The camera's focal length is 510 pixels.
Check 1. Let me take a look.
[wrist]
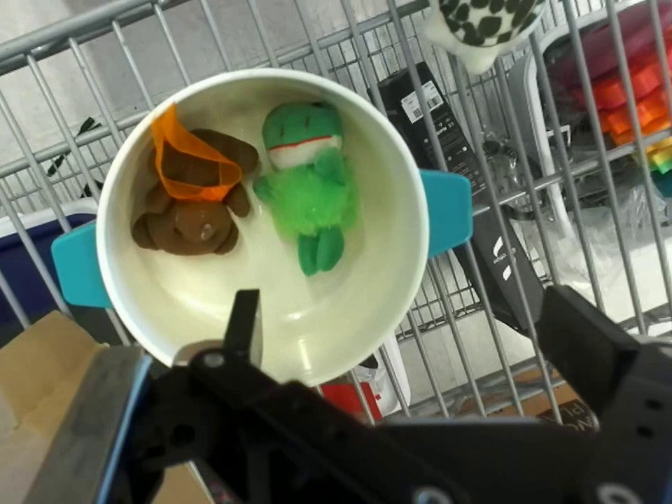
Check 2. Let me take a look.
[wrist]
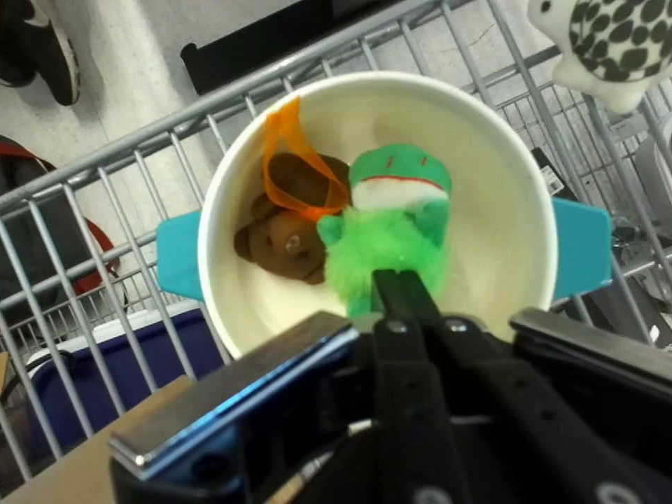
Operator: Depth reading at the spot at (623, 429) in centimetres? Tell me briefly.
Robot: Roughly 10.9cm from the viewpoint.
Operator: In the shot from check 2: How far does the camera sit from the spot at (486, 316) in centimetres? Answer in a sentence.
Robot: It's roughly 17.9cm from the lens.
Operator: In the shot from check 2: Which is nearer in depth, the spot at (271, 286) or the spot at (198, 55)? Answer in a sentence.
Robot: The spot at (271, 286) is in front.
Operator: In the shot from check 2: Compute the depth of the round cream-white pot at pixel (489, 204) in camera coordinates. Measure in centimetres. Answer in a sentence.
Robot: The round cream-white pot at pixel (489, 204) sits about 18.2cm away.
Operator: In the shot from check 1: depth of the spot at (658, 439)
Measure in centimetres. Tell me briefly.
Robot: Roughly 8.6cm.
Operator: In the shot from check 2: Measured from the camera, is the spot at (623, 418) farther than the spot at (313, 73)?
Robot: Nope
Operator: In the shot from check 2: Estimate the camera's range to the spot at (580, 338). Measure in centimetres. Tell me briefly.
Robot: Around 12.4cm.
